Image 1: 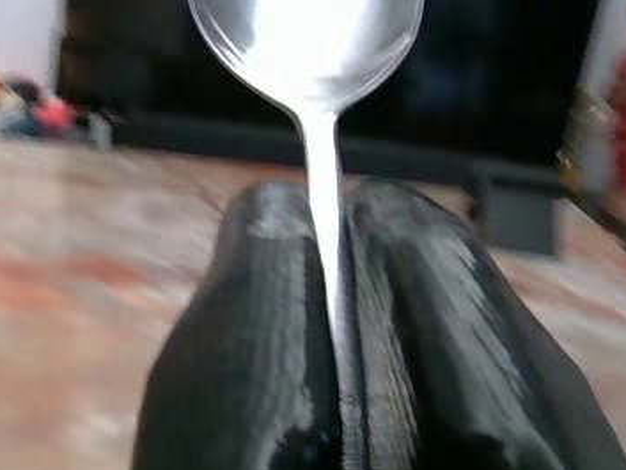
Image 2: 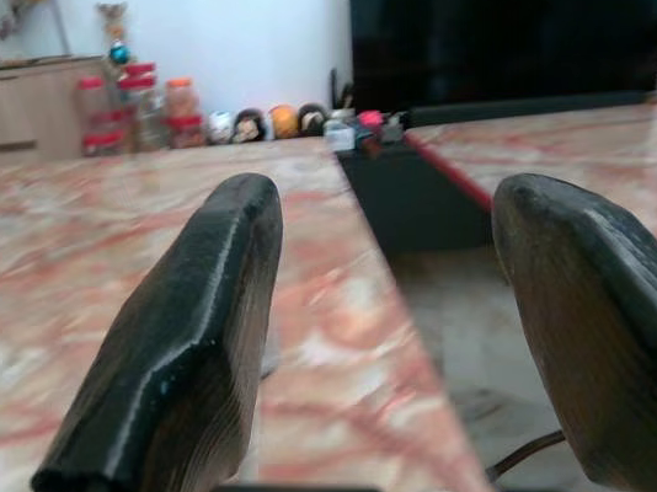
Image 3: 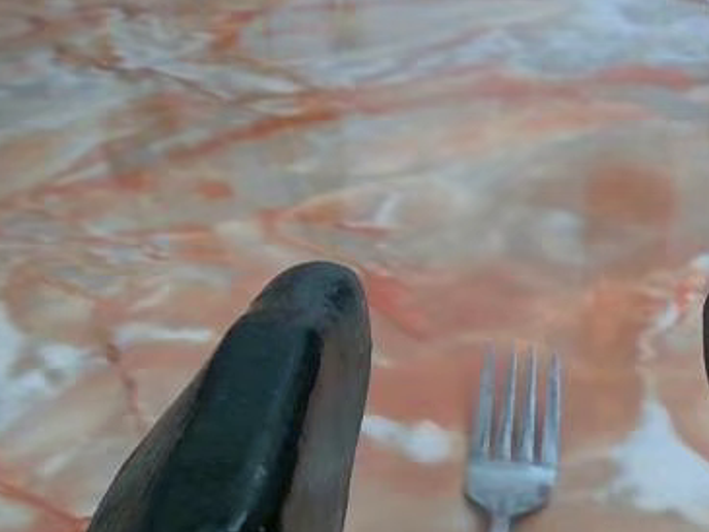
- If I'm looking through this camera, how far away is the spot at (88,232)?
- 366 mm
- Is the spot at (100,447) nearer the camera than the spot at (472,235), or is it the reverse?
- the spot at (100,447)
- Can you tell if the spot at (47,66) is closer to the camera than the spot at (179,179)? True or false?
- false
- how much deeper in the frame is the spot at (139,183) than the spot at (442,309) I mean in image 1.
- 678 mm
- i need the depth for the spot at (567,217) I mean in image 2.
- 74 mm
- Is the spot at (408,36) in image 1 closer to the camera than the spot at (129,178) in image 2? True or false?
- true
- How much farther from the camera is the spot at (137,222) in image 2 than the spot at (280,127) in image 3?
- 132 mm
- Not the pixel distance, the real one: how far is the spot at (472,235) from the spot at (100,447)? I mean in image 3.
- 164 mm
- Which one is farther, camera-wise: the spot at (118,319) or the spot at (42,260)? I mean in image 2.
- the spot at (42,260)
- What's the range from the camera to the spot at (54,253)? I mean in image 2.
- 516 mm
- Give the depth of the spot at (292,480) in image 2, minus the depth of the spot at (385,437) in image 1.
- 172 mm
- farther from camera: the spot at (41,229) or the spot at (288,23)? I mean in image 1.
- the spot at (41,229)
